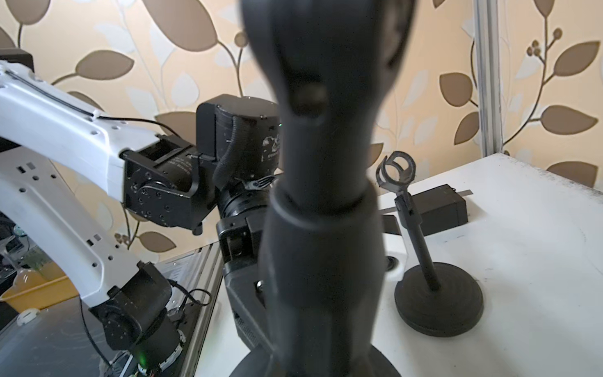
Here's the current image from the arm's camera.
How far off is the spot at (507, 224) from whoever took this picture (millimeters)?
446
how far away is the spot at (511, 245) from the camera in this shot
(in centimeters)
40.8
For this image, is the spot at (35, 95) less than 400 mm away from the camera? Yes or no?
yes
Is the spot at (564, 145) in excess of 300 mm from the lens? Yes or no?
yes
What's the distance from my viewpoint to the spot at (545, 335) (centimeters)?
29.0
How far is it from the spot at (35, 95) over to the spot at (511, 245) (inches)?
24.3
